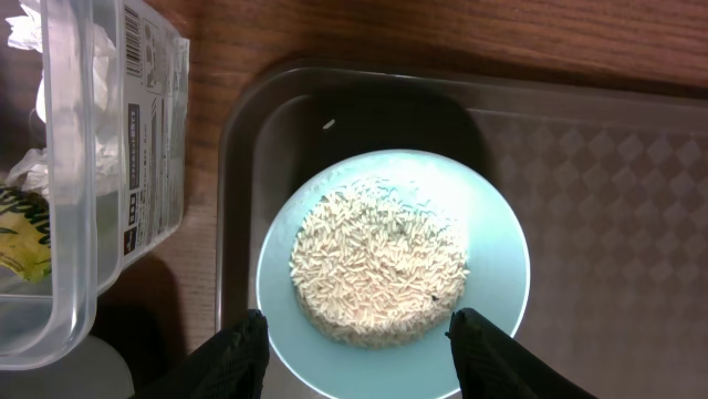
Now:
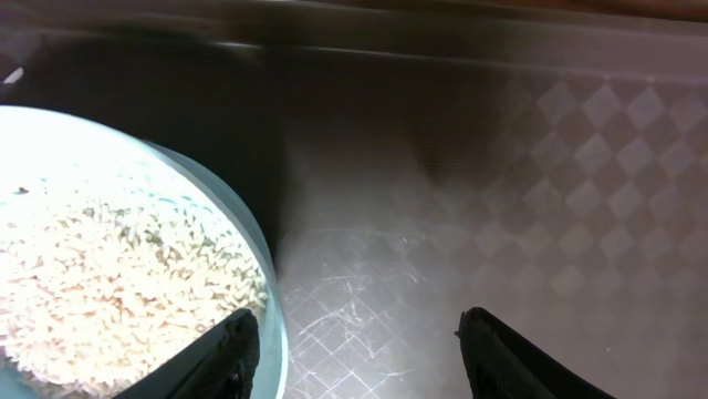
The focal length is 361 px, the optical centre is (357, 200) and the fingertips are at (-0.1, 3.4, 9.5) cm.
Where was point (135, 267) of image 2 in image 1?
[393, 250]
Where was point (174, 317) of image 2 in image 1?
[413, 283]
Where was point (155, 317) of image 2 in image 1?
[402, 283]
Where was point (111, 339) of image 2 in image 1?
[378, 297]
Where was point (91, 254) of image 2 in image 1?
[367, 241]
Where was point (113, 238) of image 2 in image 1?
[379, 232]
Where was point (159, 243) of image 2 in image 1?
[405, 234]
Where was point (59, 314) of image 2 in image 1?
[350, 280]
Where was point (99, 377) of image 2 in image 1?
[366, 321]
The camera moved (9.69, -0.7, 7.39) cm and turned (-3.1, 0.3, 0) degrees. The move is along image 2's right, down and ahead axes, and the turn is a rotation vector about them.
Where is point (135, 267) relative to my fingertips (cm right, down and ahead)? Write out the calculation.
Same point in image 1: (393, 250)
Lens distortion: small
Corrected for the turn = (393, 250) rotated by (3.1, -0.3, 0) degrees = (391, 230)
Disparity in x = 391 - 135 = 256 px
Pixels from centre = 391 - 357 = 34 px
Depth = (focal length × move right - pixels from centre × move ahead) / disparity = (361 × 9.69 - 34 × 7.39) / 256 = (3498.09 - 251.26) / 256 = 3246.83 / 256 = 12.7 cm
Right of the camera = (x - centre x) × depth / focal length = (135 - 357) × 12.7 / 361 = -7.8 cm
Down from the camera = (y - centre y) × depth / focal length = (267 - 200) × 12.7 / 361 = 2.4 cm
Offset = (right, down, depth) - fingertips = (-7.8, 2.4, 12.7) - (-0.1, 3.4, 9.5) = (-7.7, -1.0, 3.2) cm
Between the fingers? no
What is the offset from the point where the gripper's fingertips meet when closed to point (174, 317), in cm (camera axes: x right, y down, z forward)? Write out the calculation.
Same point in image 1: (413, 283)
Lens distortion: small
Corrected for the turn = (413, 283) rotated by (3.1, -0.3, 0) degrees = (410, 263)
Disparity in x = 410 - 174 = 236 px
Pixels from centre = 410 - 357 = 53 px
Depth = (focal length × move right - pixels from centre × move ahead) / disparity = (361 × 9.69 - 53 × 7.39) / 236 = (3498.09 - 391.67) / 236 = 3106.42 / 236 = 13.2 cm
Right of the camera = (x - centre x) × depth / focal length = (174 - 357) × 13.2 / 361 = -6.7 cm
Down from the camera = (y - centre y) × depth / focal length = (317 - 200) × 13.2 / 361 = 4.3 cm
Offset = (right, down, depth) - fingertips = (-6.7, 4.3, 13.2) - (-0.1, 3.4, 9.5) = (-6.6, 0.9, 3.7) cm
Between the fingers? no
